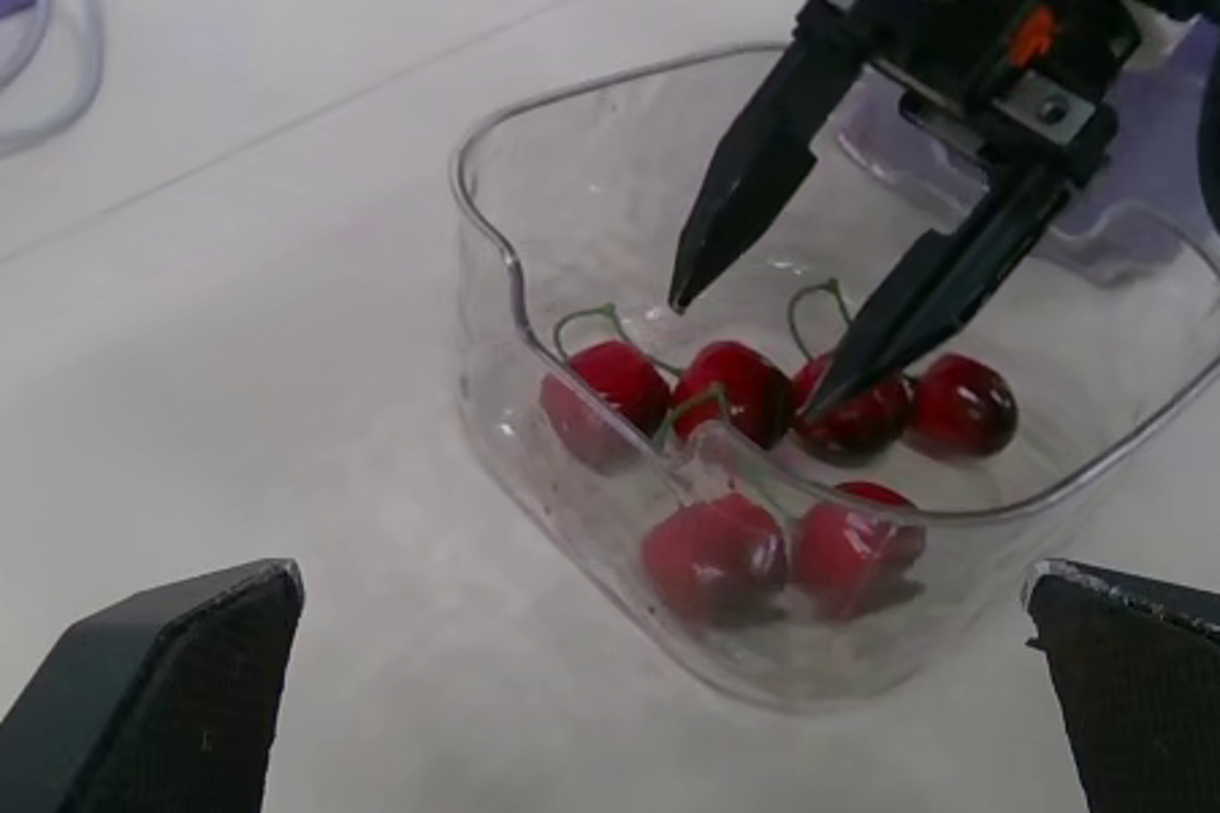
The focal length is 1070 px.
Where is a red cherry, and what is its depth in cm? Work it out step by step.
Pixel: (966, 407)
Opposite edges: (917, 399), (1019, 418)
Size in pixels = √((1019 - 917)² + (418 - 399)²) = 104 px
Real size ≈ 2.6 cm
Distance from the camera = focal length · real size / size in pixels = 1070 · 2.6 / 104 = 26.8 cm
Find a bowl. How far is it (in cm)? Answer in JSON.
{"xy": [803, 594], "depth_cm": 23.1}
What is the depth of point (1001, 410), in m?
0.28
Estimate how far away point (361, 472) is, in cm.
26.6
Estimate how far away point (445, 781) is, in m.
0.21
